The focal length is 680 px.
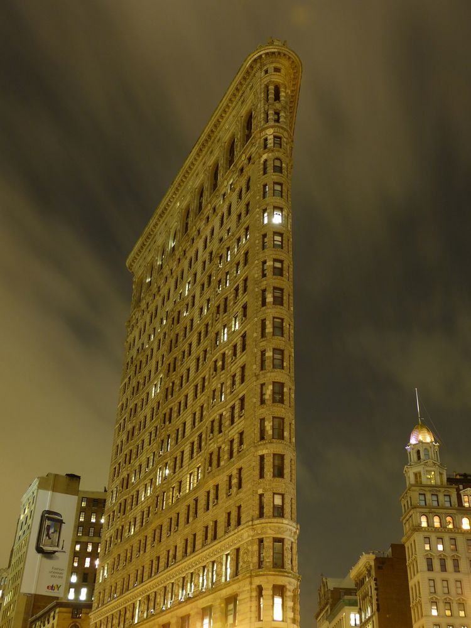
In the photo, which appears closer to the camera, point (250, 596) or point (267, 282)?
point (250, 596)

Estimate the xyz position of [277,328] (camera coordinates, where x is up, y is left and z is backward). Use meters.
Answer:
(-1.58, -4.47, -73.19)

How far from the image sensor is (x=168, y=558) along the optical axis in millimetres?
79125

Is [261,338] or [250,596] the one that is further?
[261,338]

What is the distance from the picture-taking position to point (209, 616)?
214 ft

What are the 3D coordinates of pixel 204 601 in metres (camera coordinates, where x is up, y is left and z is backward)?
(-27.83, 3.00, -66.06)

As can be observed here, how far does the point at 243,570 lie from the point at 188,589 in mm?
13441

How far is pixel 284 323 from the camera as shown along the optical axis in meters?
73.8

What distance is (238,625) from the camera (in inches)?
2313

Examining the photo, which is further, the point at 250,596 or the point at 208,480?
the point at 208,480

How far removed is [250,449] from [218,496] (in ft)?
26.0

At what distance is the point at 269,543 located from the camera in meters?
60.3

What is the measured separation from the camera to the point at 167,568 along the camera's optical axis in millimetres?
77188

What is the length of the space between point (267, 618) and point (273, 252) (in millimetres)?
38748

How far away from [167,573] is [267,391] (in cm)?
2536

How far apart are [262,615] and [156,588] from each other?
26.1 metres

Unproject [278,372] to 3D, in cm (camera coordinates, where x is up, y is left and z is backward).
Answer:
(-592, -439, -6969)

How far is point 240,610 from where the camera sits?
5906 cm

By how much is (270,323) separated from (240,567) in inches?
973

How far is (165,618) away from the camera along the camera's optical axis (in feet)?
243

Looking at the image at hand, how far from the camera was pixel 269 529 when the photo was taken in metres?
60.8
